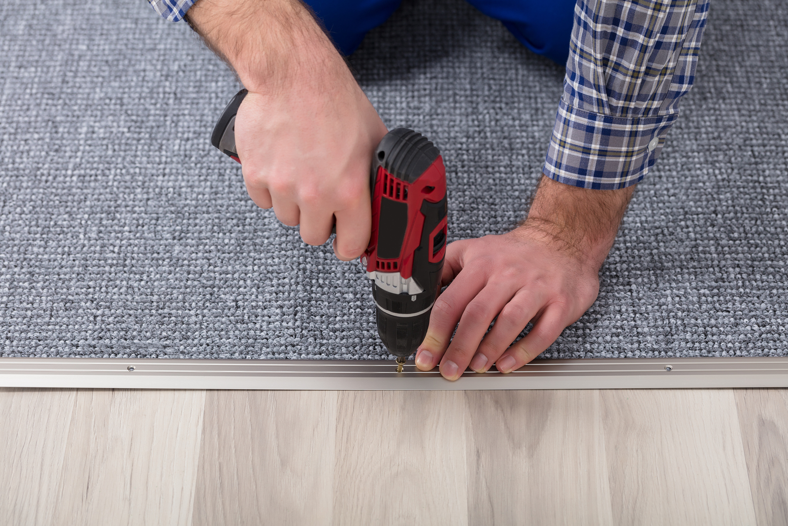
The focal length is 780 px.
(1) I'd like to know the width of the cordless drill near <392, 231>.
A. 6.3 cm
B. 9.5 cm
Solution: A
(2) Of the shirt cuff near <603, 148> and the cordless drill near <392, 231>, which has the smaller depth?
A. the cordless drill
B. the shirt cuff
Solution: A
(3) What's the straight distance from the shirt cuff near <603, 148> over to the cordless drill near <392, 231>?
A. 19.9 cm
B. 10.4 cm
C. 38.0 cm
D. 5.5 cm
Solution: A
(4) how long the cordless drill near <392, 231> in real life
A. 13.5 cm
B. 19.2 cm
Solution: B
